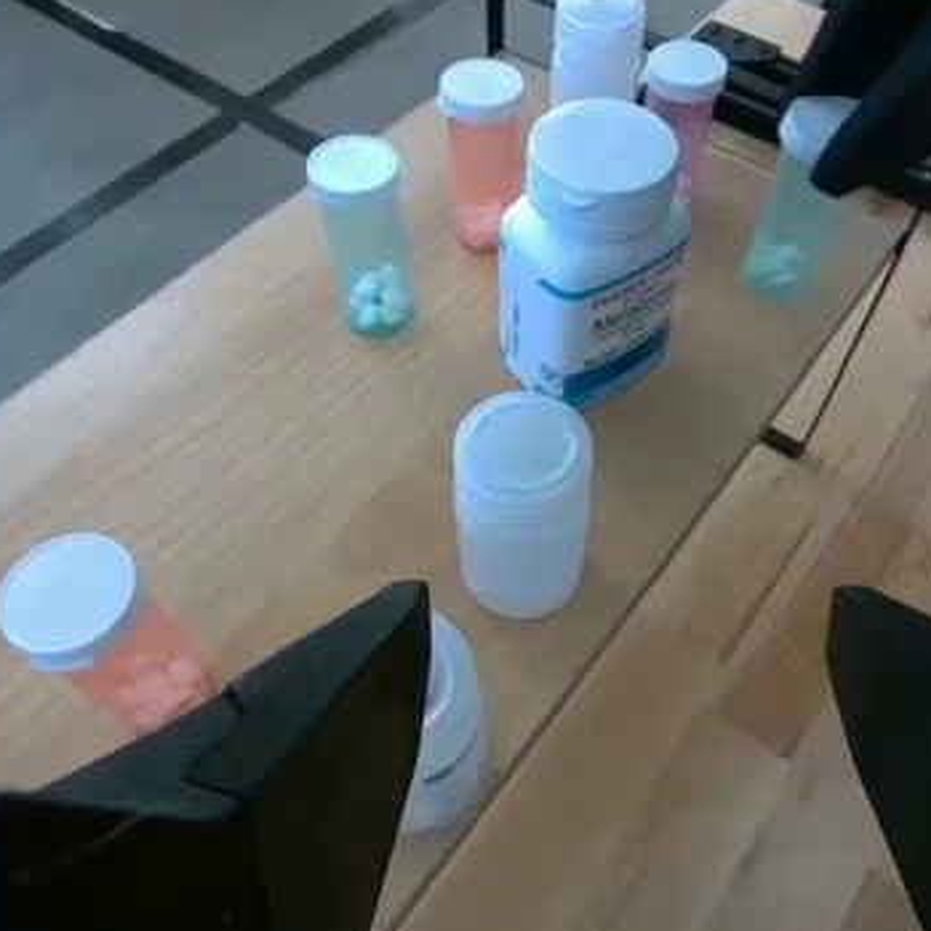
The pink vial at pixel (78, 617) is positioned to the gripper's left.
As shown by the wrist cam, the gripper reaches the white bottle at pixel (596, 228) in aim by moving up.
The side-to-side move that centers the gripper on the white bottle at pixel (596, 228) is 0.4 cm left.
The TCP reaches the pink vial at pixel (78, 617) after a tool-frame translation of 10.6 cm left, 2.8 cm down and 5.1 cm forward.
